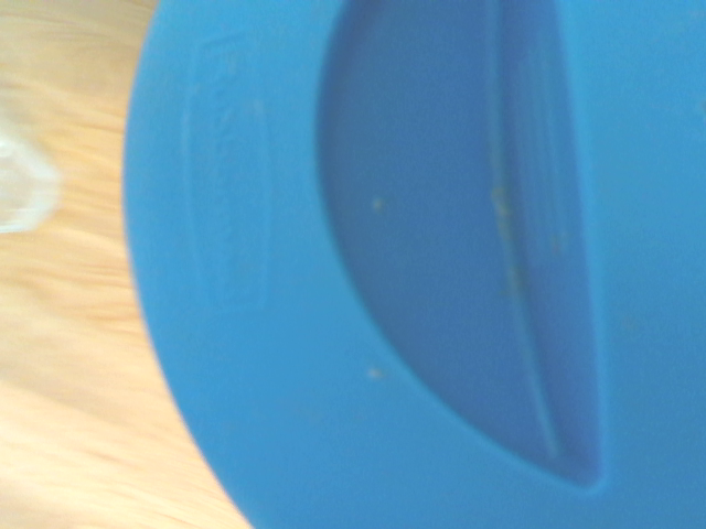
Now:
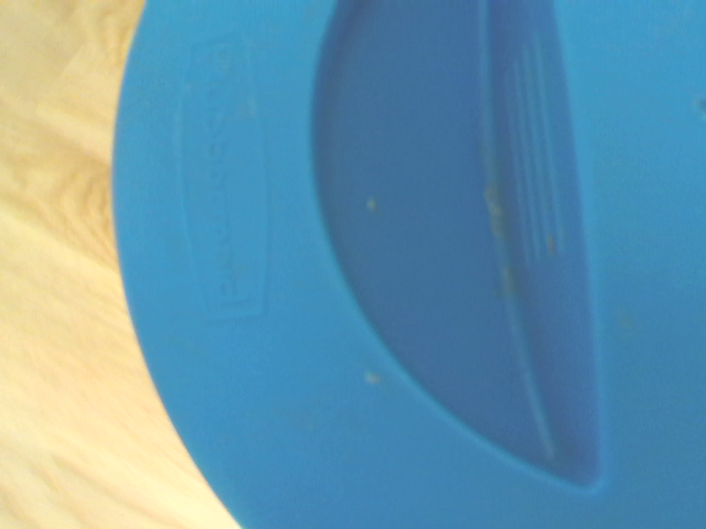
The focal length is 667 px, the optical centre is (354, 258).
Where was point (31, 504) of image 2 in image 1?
out of view
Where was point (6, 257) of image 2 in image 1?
[156, 397]
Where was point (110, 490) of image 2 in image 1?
out of view
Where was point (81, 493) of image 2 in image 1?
out of view
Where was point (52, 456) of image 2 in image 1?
out of view
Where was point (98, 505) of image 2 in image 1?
out of view
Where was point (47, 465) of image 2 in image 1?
out of view
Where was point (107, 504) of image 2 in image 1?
out of view
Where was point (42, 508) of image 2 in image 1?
out of view
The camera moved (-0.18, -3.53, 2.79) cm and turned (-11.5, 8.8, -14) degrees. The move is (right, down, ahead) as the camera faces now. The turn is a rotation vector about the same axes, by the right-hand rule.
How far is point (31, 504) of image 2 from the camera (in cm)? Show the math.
In image 1: out of view, so can't triangulate
Estimated depth ~ 37.7 cm
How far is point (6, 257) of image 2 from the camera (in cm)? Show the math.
In image 1: (156, 397)
Lens distortion: small
Without the rotation = (156, 397) rotated by (11.5, -8.8, 14) degrees = (30, 200)
Parallax in y = 200 - 257 = -57 px
Pixels from centre = 200 - 258 = -58 px
Depth = (focal length * move down - pixels from centre * move ahead) / parallax = (667 * (-3.53) - (-58) * 2.79) / (-57) = (-2354.51 - (-161.82)) / (-57) = -2192.69 / (-57) = 38.5 cm
